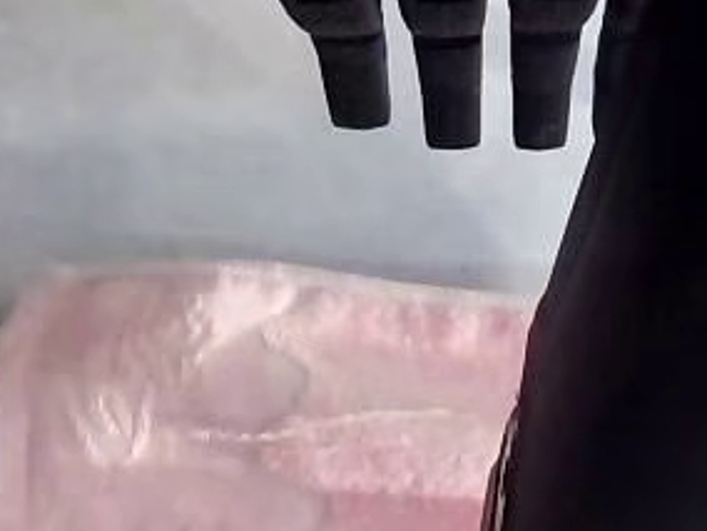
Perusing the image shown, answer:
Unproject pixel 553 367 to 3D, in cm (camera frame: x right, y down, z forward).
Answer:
(1.7, 0.9, 6.3)

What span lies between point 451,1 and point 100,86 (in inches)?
9.62

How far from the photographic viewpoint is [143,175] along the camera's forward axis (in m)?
0.336

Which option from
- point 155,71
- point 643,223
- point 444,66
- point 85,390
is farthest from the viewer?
point 155,71

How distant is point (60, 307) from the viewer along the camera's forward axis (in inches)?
11.24

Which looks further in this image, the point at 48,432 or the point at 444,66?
the point at 48,432

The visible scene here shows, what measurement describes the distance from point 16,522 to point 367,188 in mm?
159

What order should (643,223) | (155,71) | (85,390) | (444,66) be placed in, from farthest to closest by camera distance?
(155,71)
(85,390)
(444,66)
(643,223)

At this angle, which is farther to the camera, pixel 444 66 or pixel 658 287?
pixel 444 66

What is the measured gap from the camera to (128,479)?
10.53 inches

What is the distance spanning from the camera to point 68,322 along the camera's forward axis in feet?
0.924

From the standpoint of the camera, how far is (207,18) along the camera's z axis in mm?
335

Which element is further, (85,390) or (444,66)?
(85,390)

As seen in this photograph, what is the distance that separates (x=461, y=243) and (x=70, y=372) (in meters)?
0.142

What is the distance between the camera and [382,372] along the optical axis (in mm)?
272

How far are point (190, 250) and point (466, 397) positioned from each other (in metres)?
0.129

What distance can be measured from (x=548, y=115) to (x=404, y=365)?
13.7 cm

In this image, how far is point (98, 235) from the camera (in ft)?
1.092

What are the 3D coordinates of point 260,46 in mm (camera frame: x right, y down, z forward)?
(-38, -92, 332)

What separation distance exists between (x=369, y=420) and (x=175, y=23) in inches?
7.34

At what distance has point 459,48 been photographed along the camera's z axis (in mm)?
145

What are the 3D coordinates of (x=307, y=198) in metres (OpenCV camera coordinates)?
(-0.018, -0.028, 0.326)

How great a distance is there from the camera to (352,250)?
1.051ft
